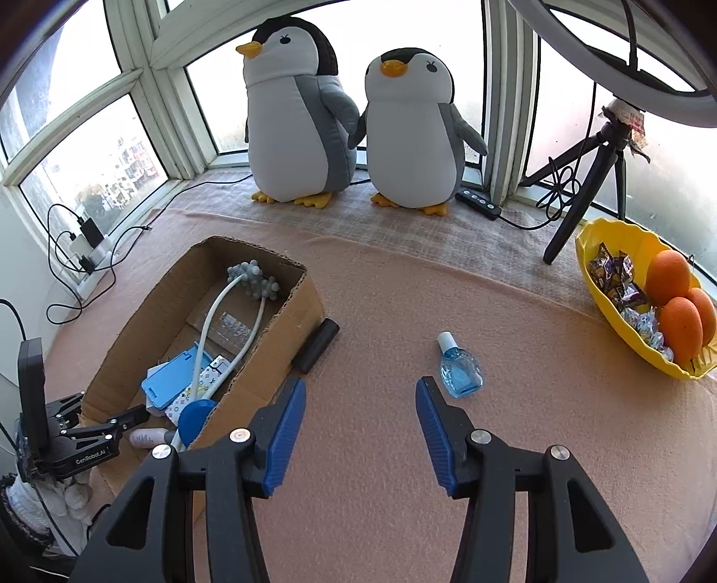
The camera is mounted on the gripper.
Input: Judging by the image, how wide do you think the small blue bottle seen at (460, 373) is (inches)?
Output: around 1.1 inches
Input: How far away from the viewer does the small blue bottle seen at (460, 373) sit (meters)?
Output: around 0.202 meters
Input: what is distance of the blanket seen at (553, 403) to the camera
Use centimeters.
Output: around 18.4 centimeters
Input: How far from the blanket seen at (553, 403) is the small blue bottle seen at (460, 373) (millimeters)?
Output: around 92 millimeters
